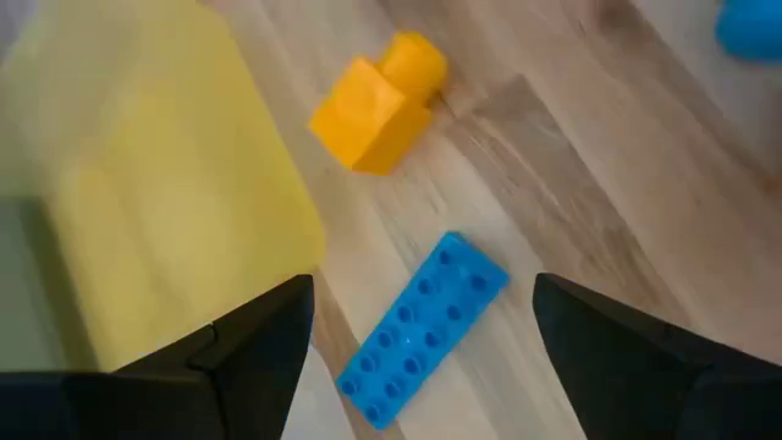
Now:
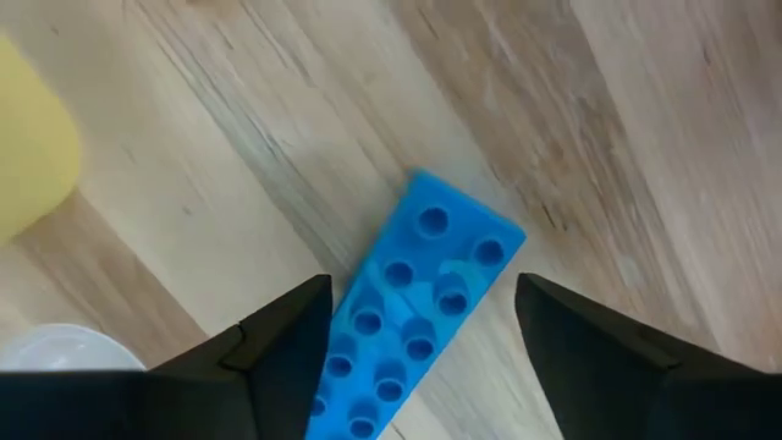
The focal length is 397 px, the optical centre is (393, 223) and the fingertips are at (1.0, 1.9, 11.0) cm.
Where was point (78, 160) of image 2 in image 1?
[322, 250]
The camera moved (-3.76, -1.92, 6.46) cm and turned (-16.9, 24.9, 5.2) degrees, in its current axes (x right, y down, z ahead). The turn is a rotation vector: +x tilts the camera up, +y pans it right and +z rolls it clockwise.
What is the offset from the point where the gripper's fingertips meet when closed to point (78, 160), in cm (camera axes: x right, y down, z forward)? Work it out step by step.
In image 1: (322, 250)
Lens distortion: small, but the point shifts too little to triangulate reliably
Estimated depth ≈ 10.1 cm
Right of the camera = (x − centre x) × depth / focal length = (78 − 393) × 10.1 / 397 = -8.0 cm
Down from the camera = (y − centre y) × depth / focal length = (160 − 223) × 10.1 / 397 = -1.6 cm
Offset = (right, down, depth) − fingertips = (-8.0, -1.6, 10.1) − (1.0, 1.9, 11.0) = (-9.0, -3.5, -0.9) cm
Would closing now pinch that exact spot? no
